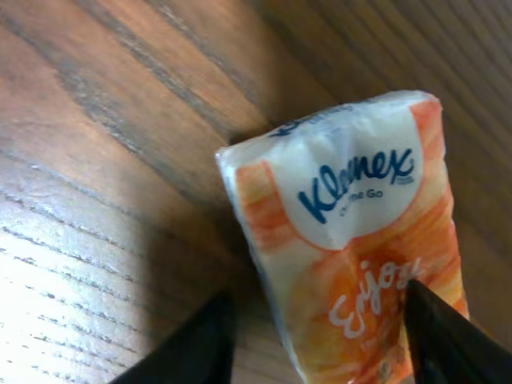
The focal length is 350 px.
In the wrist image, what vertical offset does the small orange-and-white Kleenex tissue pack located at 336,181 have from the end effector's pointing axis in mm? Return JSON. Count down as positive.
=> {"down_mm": -42}
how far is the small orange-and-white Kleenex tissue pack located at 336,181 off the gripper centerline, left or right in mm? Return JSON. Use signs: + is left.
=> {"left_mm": -6}
